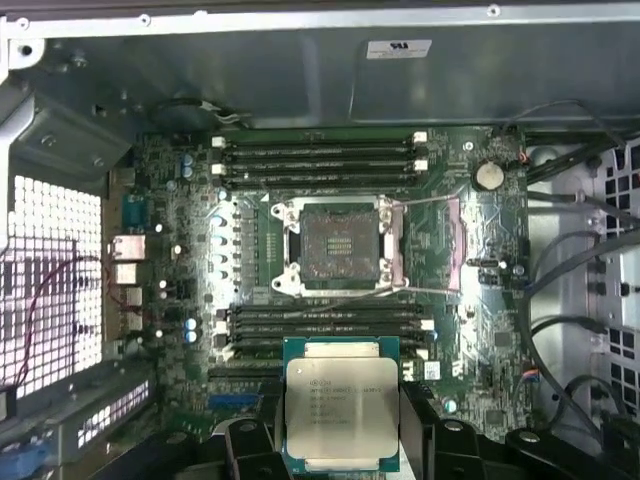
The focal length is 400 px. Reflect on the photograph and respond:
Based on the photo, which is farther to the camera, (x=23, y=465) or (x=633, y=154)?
(x=633, y=154)

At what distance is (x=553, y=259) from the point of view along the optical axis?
311mm

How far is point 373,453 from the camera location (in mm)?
146

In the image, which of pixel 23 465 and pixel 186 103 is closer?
pixel 23 465

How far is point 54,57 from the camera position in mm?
170

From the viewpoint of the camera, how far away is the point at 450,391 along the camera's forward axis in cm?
29.7

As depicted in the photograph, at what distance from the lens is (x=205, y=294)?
30.5 cm

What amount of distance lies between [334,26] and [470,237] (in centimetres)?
19.8

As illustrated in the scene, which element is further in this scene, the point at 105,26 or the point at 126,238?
the point at 126,238

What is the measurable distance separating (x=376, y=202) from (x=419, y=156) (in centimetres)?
4.6

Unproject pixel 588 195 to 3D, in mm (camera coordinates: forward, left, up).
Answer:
(313, -215, 39)

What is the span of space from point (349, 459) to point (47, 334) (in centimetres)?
17.7

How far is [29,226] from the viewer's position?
20.4 cm

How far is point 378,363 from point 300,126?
0.692 feet

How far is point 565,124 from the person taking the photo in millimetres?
302

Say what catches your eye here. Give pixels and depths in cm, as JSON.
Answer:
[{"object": "cpu", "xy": [340, 415], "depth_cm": 14.6}, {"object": "open black-framed socket", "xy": [337, 245], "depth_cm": 30.0}]

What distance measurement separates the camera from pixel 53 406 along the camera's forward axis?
0.212 m

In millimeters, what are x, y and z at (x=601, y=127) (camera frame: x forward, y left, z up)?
(286, -206, 86)
